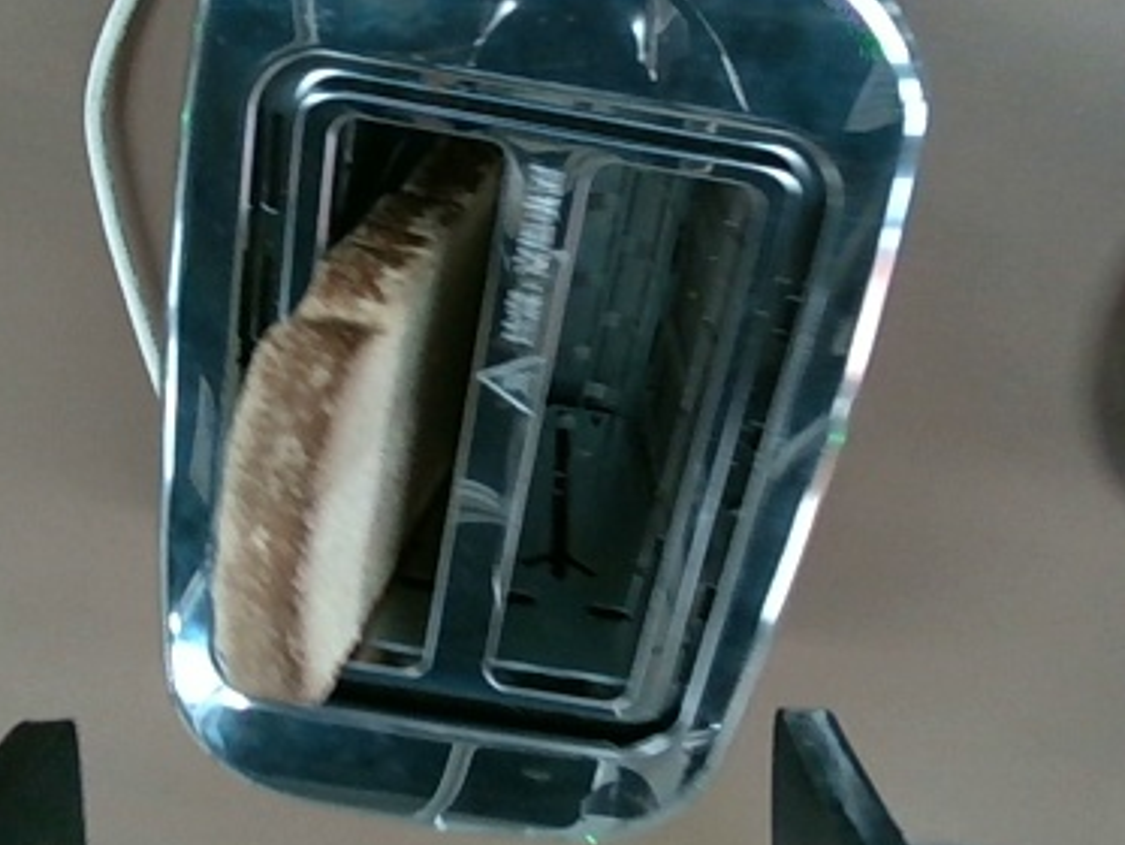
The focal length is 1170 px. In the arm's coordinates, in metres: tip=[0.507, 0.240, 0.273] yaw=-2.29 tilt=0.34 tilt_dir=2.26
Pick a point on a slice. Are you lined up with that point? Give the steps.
Slice: pixel (342, 439)
Spot straight below the gripper: (488, 388)
Gap right in the picture ≈ -0.027 m
Gap up in the picture ≈ 0.006 m, after correcting for the viewing angle (in raw pixels, the point is below the landing spot)
Picture right, in the arm's axes = (cos(yaw), sin(yaw)) = (cos(-2.29), sin(-2.29)) = (-0.659, -0.752)
Picture up, in the arm's axes = (-sin(yaw), cos(yaw)) = (0.752, -0.659)
Move = gap right × picture right + gap up × picture up = -0.027 × (-0.659, -0.752) + 0.006 × (0.752, -0.659) = (0.022, 0.016) m
New position = tip + move = (0.507, 0.240) + (0.022, 0.016) = (0.529, 0.256) m
Length of the move = √(0.022² + 0.016²) = 0.027 m
Lined up (within 0.02 m)? 0.027 ≥ 0.02, so no
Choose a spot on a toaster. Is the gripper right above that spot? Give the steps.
Toaster: pixel (677, 61)
Spot straight below the gripper: (488, 388)
Gap right in the picture ≈ 0.039 m
Gap up in the picture ≈ 0.073 m
Picture right, in the arm's axes = (cos(yaw), sin(yaw)) = (cos(-2.29), sin(-2.29)) = (-0.659, -0.752)
Picture up, in the arm's axes = (-sin(yaw), cos(yaw)) = (0.752, -0.659)
Move = gap right × picture right + gap up × picture up = 0.039 × (-0.659, -0.752) + 0.073 × (0.752, -0.659) = (0.029, -0.077) m
New position = tip + move = (0.507, 0.240) + (0.029, -0.077) = (0.536, 0.163) m
Length of the move = √(0.029² + (-0.077)²) = 0.082 m
Lined up (within 0.02 m)? 0.082 ≥ 0.02, so no
